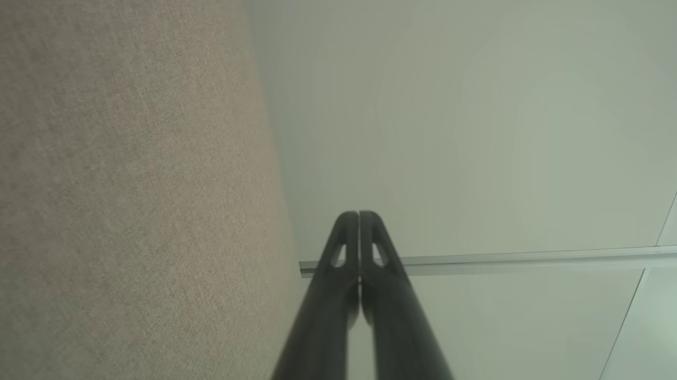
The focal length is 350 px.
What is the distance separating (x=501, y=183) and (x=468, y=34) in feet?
1.027

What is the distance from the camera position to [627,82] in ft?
1.943

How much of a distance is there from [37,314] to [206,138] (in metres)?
0.163

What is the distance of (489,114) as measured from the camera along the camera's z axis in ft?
2.230

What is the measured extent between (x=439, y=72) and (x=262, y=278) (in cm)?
50.7

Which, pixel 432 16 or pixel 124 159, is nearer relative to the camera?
pixel 124 159

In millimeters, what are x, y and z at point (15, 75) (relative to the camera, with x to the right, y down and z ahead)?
(-127, -45, 142)

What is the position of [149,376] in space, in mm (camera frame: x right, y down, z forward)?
(-110, 109, 208)

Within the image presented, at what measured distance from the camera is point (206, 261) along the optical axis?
0.271 metres

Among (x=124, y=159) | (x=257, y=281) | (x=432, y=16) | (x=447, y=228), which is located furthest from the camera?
(x=447, y=228)

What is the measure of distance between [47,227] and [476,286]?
887 mm

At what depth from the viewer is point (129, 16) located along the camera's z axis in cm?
20.6

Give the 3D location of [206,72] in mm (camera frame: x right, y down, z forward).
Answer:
(-106, -95, 293)

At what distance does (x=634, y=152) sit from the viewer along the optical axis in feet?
2.129

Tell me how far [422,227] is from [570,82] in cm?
43.0

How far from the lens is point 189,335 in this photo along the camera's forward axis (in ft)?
0.807

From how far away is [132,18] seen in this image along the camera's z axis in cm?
20.8

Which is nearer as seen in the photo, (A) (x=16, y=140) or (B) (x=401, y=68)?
(A) (x=16, y=140)

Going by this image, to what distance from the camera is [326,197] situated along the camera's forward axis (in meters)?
0.852

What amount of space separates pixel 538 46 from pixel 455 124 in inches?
7.85

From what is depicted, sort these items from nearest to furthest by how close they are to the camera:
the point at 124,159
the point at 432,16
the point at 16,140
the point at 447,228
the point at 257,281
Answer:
the point at 16,140 → the point at 124,159 → the point at 257,281 → the point at 432,16 → the point at 447,228

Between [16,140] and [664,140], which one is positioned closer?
[16,140]

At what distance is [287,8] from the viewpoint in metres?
0.667
